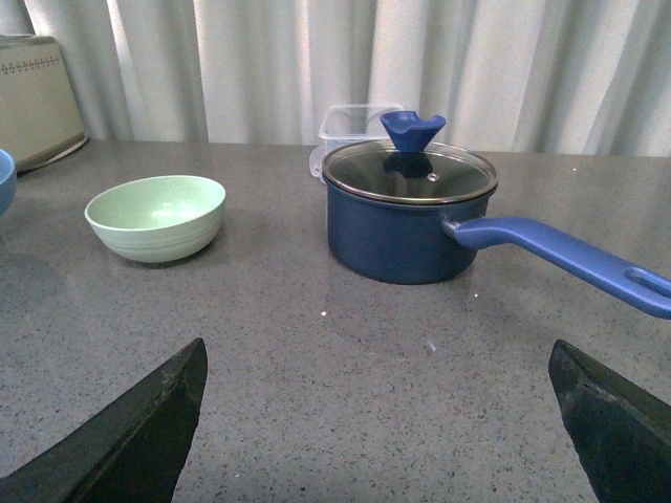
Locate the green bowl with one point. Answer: (155, 217)
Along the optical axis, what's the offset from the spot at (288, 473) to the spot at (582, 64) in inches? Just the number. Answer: 18.2
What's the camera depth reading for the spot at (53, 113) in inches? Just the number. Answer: 27.3
